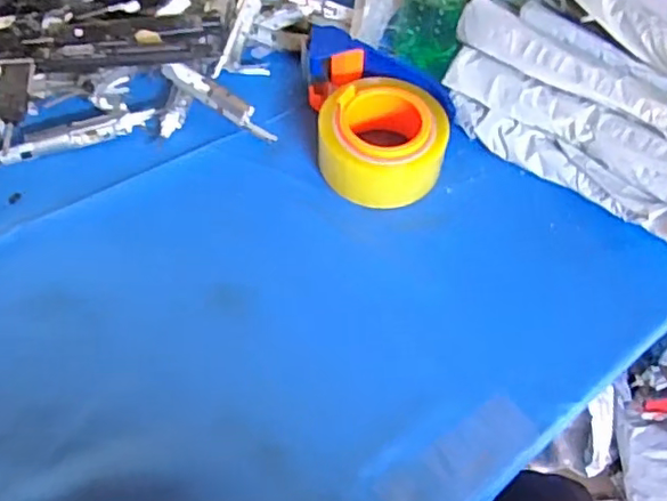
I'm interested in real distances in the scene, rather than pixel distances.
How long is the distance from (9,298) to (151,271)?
0.320 ft

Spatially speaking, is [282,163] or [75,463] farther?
[282,163]

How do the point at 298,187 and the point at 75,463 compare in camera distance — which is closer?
the point at 75,463

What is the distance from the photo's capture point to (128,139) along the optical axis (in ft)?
1.825

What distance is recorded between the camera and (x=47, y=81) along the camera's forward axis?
0.554m

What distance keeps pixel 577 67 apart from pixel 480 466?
1.057 feet

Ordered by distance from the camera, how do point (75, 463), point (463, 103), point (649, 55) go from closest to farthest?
1. point (75, 463)
2. point (649, 55)
3. point (463, 103)

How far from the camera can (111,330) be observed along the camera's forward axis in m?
0.462

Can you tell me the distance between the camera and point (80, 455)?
0.413 meters

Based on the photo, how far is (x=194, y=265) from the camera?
493mm

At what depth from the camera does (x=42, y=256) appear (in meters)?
0.492

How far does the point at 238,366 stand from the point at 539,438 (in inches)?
8.19

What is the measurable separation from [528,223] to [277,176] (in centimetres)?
20.9

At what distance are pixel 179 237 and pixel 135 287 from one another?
51mm

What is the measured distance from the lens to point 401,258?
504 mm

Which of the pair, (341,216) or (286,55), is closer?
(341,216)

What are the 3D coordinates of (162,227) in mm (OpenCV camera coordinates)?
(-131, -17, 510)

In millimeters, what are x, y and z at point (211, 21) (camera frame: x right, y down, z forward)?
(-106, -200, 583)

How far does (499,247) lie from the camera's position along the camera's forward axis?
0.516 m

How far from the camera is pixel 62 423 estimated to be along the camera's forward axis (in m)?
0.423

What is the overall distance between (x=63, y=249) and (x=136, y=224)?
55mm

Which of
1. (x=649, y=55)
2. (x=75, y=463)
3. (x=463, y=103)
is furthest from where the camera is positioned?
(x=463, y=103)

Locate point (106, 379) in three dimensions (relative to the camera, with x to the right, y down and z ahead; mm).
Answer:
(-151, 87, 442)
